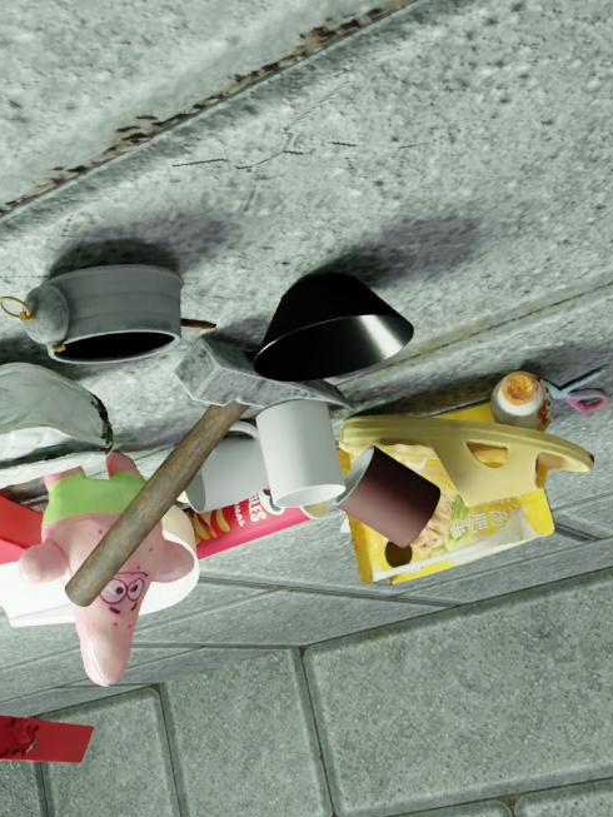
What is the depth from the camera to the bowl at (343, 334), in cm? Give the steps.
Opposite edges: (253, 359), (413, 329)
Physical size parallel to the image plane ≈ 12.4 cm
Size in the image = √((413 - 253)² + (359 - 329)²) = 163 px
Focal length ≈ 1150 px
Distance from the camera = focal length × physical size / size in the image = 1150 × 12.4 / 163 = 87.5 cm
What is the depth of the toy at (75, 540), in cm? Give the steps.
Opposite edges: (73, 469), (190, 589)
Physical size parallel to the image plane ≈ 16.7 cm
Size in the image = √((190 - 73)² + (589 - 469)²) = 168 px
Distance from the camera = focal length × physical size / size in the image = 1150 × 16.7 / 168 = 114.3 cm
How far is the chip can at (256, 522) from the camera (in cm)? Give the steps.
Opposite edges: (196, 543), (327, 504)
Physical size parallel to the image plane ≈ 16.9 cm
Size in the image = √((327 - 196)² + (543 - 504)²) = 137 px
Distance from the camera = focal length × physical size / size in the image = 1150 × 16.9 / 137 = 141.9 cm
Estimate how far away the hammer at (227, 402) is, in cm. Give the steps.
Opposite edges: (223, 341), (85, 606)
Physical size parallel to the image plane ≈ 27.6 cm
Size in the image = √((223 - 85)² + (606 - 341)²) = 299 px
Distance from the camera = focal length × physical size / size in the image = 1150 × 27.6 / 299 = 106.2 cm
